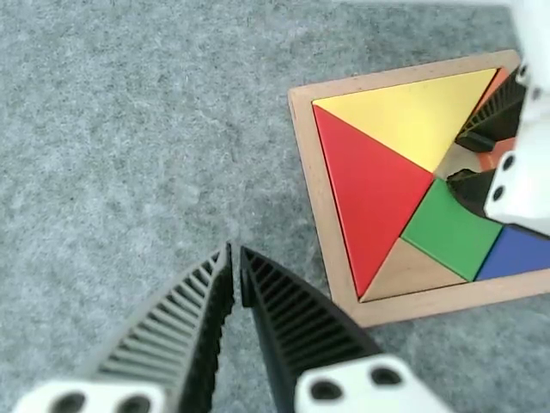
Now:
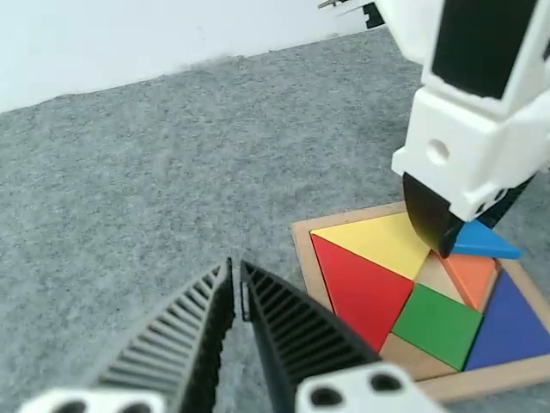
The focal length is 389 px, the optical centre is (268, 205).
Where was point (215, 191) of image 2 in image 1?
[182, 35]
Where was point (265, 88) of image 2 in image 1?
out of view
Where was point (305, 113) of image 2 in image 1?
out of view
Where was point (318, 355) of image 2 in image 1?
on the gripper
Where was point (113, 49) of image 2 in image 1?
out of view
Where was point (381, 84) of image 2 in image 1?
out of view
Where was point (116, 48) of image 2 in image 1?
out of view
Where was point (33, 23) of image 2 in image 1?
out of view
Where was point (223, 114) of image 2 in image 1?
out of view
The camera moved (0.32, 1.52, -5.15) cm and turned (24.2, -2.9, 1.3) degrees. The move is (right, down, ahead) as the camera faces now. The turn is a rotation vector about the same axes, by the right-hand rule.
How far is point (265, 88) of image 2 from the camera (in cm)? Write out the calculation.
Match in image 1: out of view, so can't triangulate
Depth by eye ~ 35.4 cm
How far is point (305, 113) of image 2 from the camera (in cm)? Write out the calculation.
Match in image 1: out of view, so can't triangulate
Depth by eye ~ 33.5 cm
